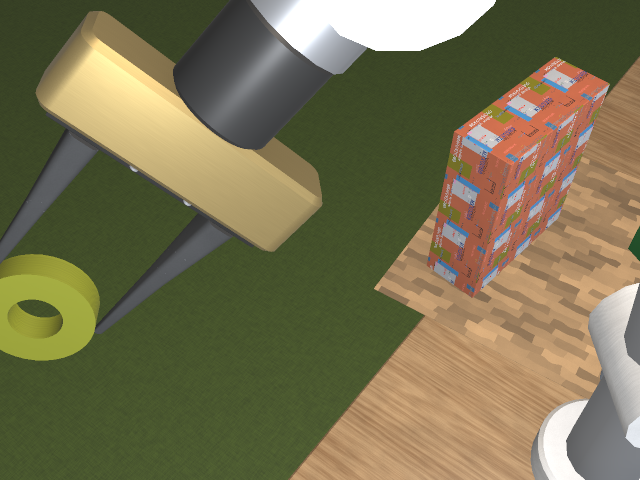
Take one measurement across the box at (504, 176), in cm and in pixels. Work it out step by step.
Real size ≈ 25.7 cm
Endpoints: (461, 290), (550, 60)
Size in the image = √((550 − 461)² + (290 − 60)²) = 247 px
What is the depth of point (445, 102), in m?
2.095
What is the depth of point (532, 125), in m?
0.698
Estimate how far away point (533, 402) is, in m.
0.728
